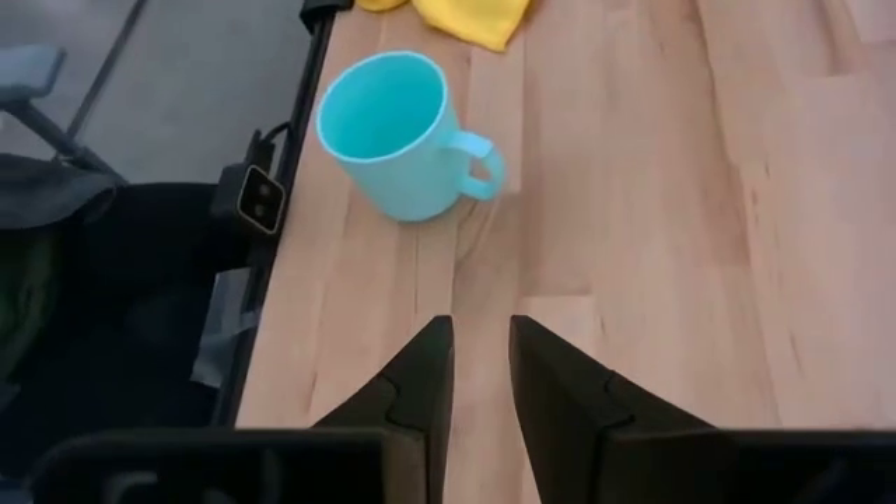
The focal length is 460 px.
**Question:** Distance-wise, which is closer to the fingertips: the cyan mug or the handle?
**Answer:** handle

